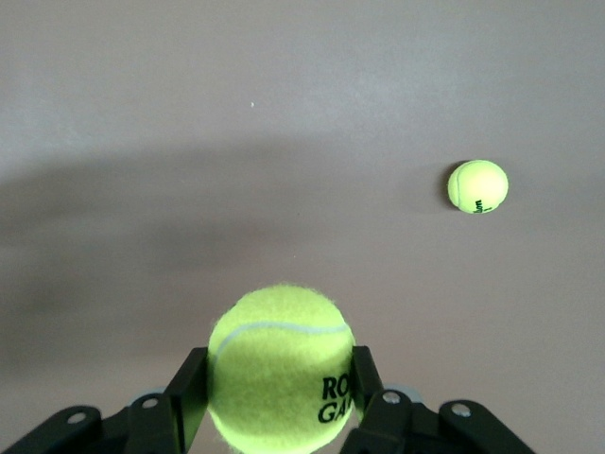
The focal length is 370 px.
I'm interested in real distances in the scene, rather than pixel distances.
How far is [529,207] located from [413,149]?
0.599ft

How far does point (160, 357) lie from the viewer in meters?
0.560

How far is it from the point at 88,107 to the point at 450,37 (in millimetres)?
461

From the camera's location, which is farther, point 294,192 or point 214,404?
point 294,192

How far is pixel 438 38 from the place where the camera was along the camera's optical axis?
44.2 centimetres

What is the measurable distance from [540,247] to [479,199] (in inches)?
6.14

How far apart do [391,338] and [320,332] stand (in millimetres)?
450

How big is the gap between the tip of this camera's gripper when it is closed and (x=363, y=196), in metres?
0.357

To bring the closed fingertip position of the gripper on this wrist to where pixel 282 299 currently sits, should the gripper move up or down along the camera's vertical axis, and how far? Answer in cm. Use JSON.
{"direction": "up", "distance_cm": 3.1}

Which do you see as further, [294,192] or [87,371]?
[87,371]

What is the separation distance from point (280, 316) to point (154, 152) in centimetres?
41.0

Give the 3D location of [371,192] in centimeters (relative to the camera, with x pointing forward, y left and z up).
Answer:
(49.2, -8.9, 4.8)

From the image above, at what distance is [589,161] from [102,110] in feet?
2.095

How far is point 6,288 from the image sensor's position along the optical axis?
0.531 metres

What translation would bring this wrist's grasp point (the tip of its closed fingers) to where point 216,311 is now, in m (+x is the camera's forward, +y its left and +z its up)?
(0.375, 0.119, -0.063)

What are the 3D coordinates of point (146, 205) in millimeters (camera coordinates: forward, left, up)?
(497, 216, 31)

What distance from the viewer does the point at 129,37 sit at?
1.449 feet

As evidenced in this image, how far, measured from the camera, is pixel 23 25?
17.24 inches

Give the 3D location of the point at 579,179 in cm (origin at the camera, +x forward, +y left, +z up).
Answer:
(48.6, -36.9, 6.6)

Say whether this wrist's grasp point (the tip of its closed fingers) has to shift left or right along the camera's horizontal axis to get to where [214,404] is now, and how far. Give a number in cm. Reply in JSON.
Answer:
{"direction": "left", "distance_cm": 2.4}

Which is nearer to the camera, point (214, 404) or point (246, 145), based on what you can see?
point (214, 404)

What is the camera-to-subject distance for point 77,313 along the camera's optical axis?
54.1 centimetres

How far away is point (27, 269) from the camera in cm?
52.2

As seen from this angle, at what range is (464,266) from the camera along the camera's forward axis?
0.519 metres

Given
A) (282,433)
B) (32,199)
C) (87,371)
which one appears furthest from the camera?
(87,371)

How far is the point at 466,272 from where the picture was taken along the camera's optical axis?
52.2cm

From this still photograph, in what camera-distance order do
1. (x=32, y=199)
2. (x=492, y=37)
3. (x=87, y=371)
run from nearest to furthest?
(x=492, y=37) → (x=32, y=199) → (x=87, y=371)
